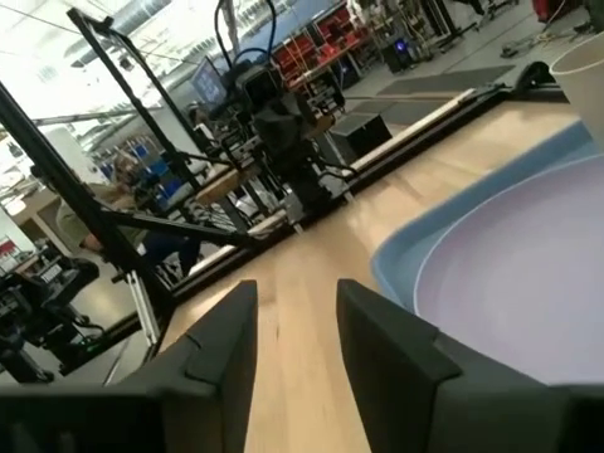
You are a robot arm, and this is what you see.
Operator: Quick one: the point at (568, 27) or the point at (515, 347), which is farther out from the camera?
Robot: point at (568, 27)
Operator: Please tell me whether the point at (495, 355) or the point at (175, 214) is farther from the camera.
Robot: point at (175, 214)
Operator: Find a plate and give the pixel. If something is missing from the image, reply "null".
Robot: (545, 277)
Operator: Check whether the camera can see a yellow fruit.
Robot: No
